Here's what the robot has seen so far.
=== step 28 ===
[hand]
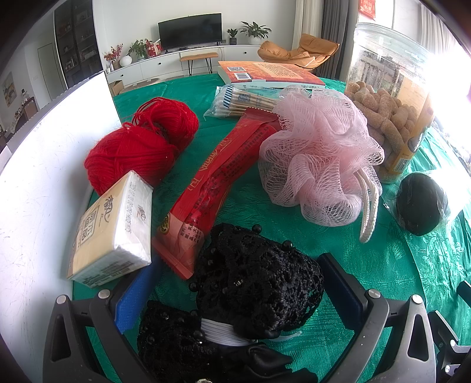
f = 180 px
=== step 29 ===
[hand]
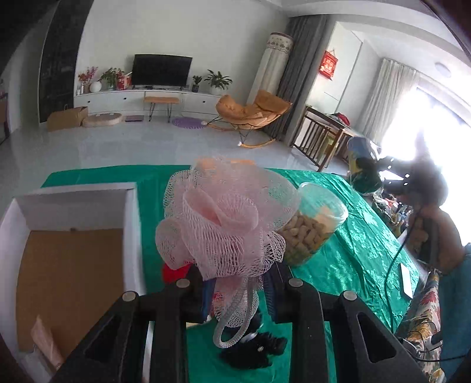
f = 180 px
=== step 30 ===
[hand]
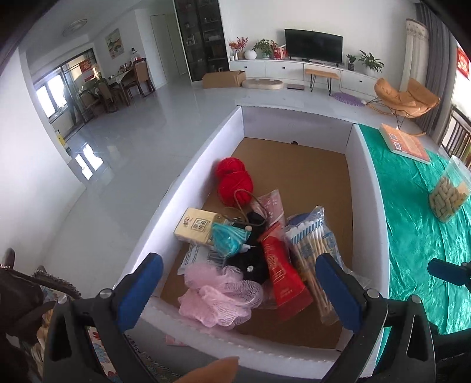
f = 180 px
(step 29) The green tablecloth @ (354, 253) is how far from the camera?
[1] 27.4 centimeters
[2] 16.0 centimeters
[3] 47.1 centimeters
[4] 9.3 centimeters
[3]
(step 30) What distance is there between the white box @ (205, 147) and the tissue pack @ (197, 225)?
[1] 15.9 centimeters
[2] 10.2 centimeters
[1]
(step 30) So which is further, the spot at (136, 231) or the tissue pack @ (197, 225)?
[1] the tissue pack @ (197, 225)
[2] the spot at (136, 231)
[2]
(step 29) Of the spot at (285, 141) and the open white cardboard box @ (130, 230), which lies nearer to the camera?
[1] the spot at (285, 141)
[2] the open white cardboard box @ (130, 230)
[2]
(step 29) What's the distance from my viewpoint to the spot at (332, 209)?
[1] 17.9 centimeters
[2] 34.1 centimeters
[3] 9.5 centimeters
[2]
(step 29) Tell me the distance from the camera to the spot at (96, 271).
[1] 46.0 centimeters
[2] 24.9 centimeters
[2]
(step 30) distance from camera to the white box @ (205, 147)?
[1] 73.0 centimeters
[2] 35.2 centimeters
[2]
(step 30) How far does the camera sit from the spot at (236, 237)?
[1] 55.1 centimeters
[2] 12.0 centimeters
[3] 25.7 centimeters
[3]
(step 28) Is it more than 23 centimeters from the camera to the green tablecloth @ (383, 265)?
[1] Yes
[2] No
[2]
